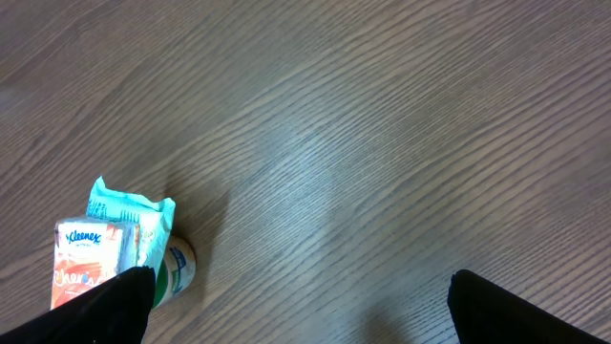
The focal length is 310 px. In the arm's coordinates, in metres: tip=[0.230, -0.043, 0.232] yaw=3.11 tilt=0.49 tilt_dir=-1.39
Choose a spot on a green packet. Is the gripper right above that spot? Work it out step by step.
Green packet: at (115, 205)
Going straight down, the gripper lands at: (328, 214)
Offset right in the picture ≈ -0.171 m
Offset up in the picture ≈ 0.014 m
Picture right, in the arm's axes = (cos(yaw), sin(yaw)) = (cos(3.11), sin(3.11)) = (-1.000, 0.032)
Picture up, in the arm's axes = (-sin(yaw), cos(yaw)) = (-0.032, -1.000)
Move = offset right × picture right + offset up × picture up = -0.171 × (-1.000, 0.032) + 0.014 × (-0.032, -1.000) = (0.171, -0.019) m
New position = tip + move = (0.230, -0.043) + (0.171, -0.019) = (0.401, -0.062) m
Distance to move = √(0.171² + (-0.019)²) = 0.172 m
Lined up (within 0.02 m)? 0.172 ≥ 0.02, so no
